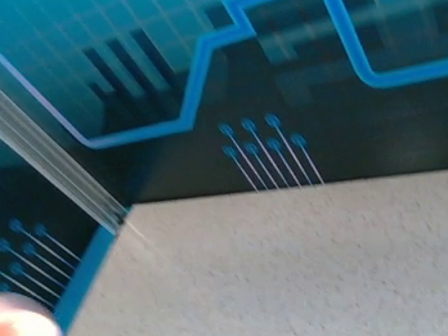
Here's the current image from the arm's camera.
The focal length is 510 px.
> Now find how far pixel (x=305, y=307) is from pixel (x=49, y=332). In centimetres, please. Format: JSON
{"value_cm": 46.0}
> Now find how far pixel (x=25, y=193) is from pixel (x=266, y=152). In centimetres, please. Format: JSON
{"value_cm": 41.1}
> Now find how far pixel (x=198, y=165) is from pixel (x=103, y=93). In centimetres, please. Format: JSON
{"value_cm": 17.0}
